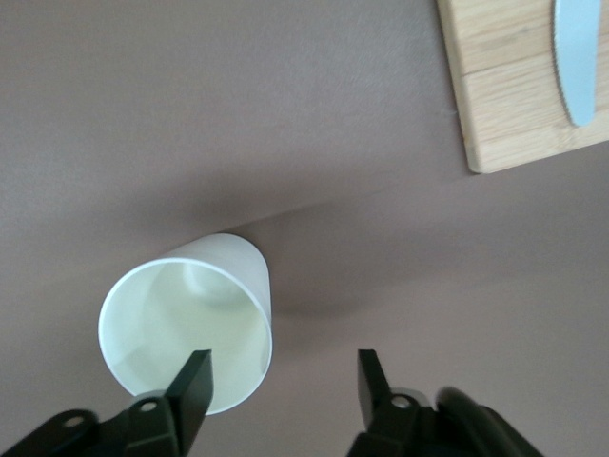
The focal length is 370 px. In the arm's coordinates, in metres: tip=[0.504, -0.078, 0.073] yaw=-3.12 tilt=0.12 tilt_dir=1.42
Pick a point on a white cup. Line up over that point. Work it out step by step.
White cup: at (202, 297)
Where the gripper would land: (291, 294)
Gap right in the image ≈ -0.056 m
Gap up in the image ≈ 0.000 m
Image right, in the arm's axes = (cos(yaw), sin(yaw)) = (cos(-3.12), sin(-3.12)) = (-1.000, -0.022)
Image up, in the arm's axes = (-sin(yaw), cos(yaw)) = (0.022, -1.000)
Move = gap right · image right + gap up · image up = -0.056 · (-1.000, -0.022) + 0.000 · (0.022, -1.000) = (0.056, 0.001) m
Target = tip + move = (0.504, -0.078) + (0.056, 0.001) = (0.560, -0.077) m
Distance to move = √(0.056² + 0.001²) = 0.056 m
Lined up before moving (within 0.02 m)? 0.056 ≥ 0.02, so no
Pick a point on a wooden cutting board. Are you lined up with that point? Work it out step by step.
Wooden cutting board: at (515, 119)
Where the gripper would land: (291, 294)
Gap right in the image ≈ 0.126 m
Gap up in the image ≈ 0.107 m
Image right, in the arm's axes = (cos(yaw), sin(yaw)) = (cos(-3.12), sin(-3.12)) = (-1.000, -0.022)
Image up, in the arm's axes = (-sin(yaw), cos(yaw)) = (0.022, -1.000)
Move = gap right · image right + gap up · image up = 0.126 · (-1.000, -0.022) + 0.107 · (0.022, -1.000) = (-0.124, -0.110) m
Target = tip + move = (0.504, -0.078) + (-0.124, -0.110) = (0.380, -0.188) m
Distance to move = √((-0.124)² + (-0.110)²) = 0.166 m
Lined up (within 0.02 m)? 0.166 ≥ 0.02, so no
